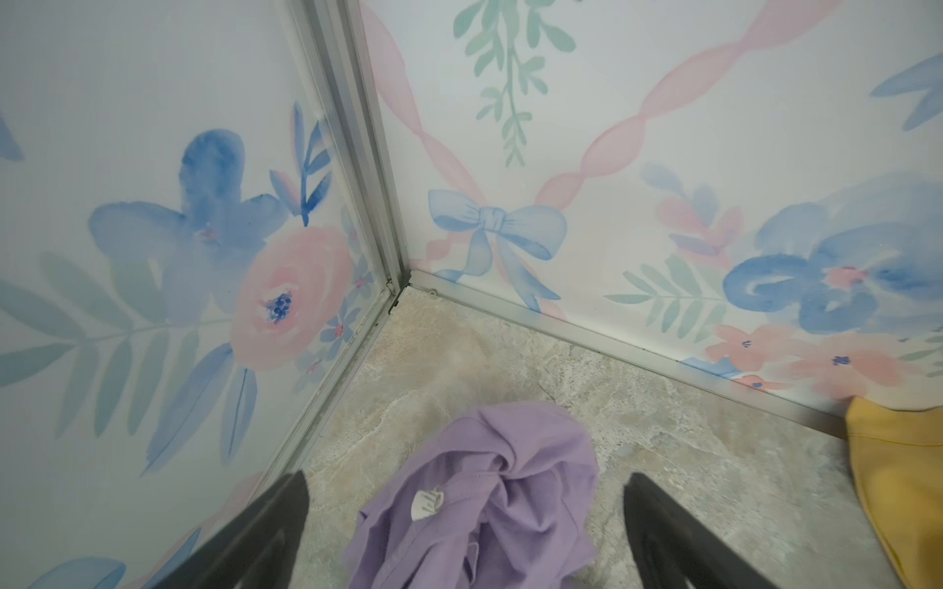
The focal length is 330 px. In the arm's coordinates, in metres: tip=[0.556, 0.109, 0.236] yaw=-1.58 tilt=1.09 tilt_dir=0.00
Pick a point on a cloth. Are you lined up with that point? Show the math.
Cloth: at (509, 461)
Spot straight below the gripper: (462, 522)
Offset right in the image ≈ 0.028 m
Offset up in the image ≈ 0.030 m
Image right, in the arm's axes = (cos(yaw), sin(yaw)) = (cos(-1.58), sin(-1.58)) = (-0.009, -1.000)
Image up, in the arm's axes = (-sin(yaw), cos(yaw)) = (1.000, -0.009)
Move = offset right × image right + offset up × image up = 0.028 × (-0.009, -1.000) + 0.030 × (1.000, -0.009) = (0.030, -0.028) m
Goal = tip + move = (0.556, 0.109) + (0.030, -0.028) = (0.586, 0.081) m
Distance to move = √(0.030² + (-0.028)²) = 0.041 m
Lined up (within 0.02 m)? 0.041 ≥ 0.02, so no
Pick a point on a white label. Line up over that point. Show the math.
White label: at (427, 501)
Spot straight below the gripper: (462, 522)
Offset right in the image ≈ -0.020 m
Offset up in the image ≈ 0.011 m
Image right, in the arm's axes = (cos(yaw), sin(yaw)) = (cos(-1.58), sin(-1.58)) = (-0.009, -1.000)
Image up, in the arm's axes = (-sin(yaw), cos(yaw)) = (1.000, -0.009)
Move = offset right × image right + offset up × image up = -0.020 × (-0.009, -1.000) + 0.011 × (1.000, -0.009) = (0.011, 0.020) m
Goal = tip + move = (0.556, 0.109) + (0.011, 0.020) = (0.567, 0.129) m
Distance to move = √(0.011² + 0.020²) = 0.023 m
Lined up to begin with (within 0.02 m)? 0.023 ≥ 0.02, so no
